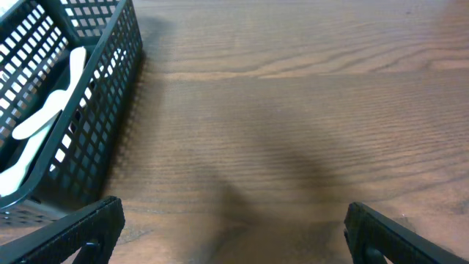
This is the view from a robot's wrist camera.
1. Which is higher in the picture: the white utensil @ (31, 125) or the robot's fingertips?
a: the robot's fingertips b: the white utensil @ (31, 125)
b
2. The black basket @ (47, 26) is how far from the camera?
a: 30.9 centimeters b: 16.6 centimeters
a
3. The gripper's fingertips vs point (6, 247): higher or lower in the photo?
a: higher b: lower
a
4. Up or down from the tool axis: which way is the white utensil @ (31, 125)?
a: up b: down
b
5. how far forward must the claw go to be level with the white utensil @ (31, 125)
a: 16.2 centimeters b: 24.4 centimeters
a
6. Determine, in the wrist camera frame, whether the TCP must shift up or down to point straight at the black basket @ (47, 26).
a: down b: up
b
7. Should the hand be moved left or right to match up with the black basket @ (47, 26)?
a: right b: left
b
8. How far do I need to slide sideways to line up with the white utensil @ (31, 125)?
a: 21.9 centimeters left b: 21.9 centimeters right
a
